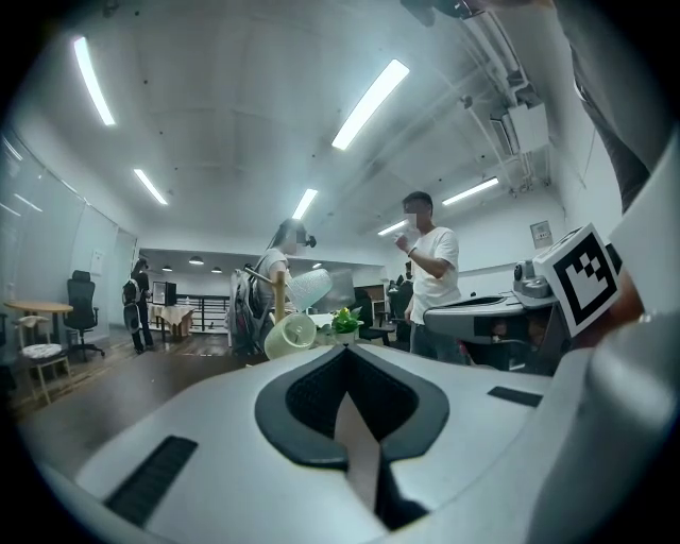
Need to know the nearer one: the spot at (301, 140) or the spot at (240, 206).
the spot at (301, 140)

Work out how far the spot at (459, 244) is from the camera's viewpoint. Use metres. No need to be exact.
4.0 m

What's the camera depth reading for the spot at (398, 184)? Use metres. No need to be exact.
3.3 m

